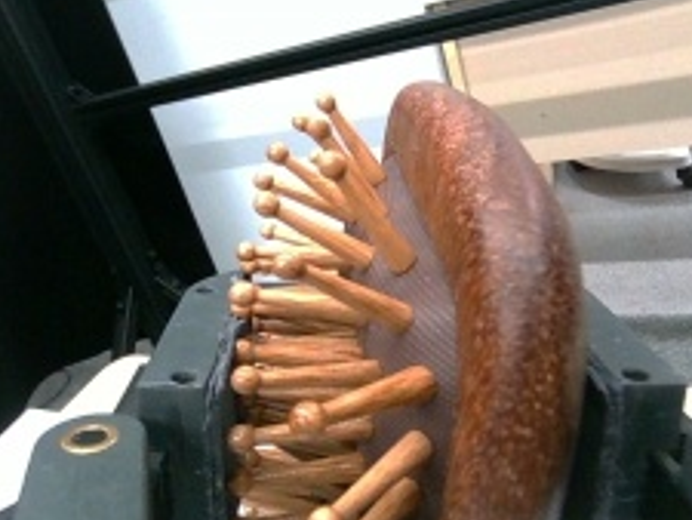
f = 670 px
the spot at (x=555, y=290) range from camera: 0.07 meters
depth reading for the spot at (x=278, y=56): 1.08 meters
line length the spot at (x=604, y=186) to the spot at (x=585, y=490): 1.90 meters
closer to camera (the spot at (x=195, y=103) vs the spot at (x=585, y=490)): the spot at (x=585, y=490)
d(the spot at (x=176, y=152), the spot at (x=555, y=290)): 1.68 meters
